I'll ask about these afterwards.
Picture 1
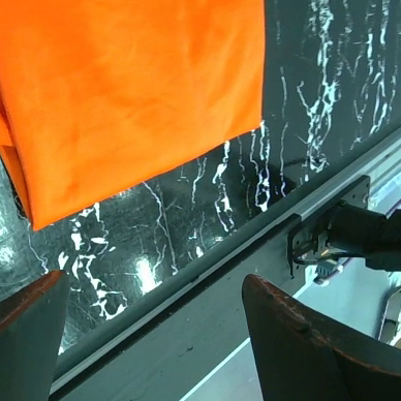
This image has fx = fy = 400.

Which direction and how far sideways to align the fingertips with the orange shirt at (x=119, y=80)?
left 2.6 cm
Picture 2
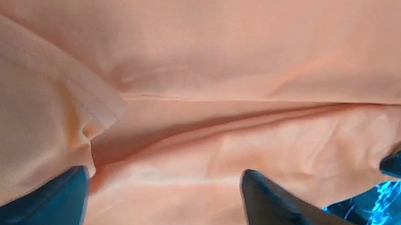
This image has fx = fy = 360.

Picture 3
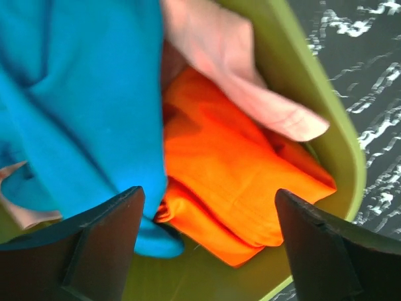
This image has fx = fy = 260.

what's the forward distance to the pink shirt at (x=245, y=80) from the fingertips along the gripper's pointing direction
roughly 6.2 cm
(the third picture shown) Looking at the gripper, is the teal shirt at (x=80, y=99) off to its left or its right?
left
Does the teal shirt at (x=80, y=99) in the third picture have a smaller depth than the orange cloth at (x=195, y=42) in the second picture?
yes
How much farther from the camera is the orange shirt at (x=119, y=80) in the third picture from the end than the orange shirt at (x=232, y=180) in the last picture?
6.5 cm
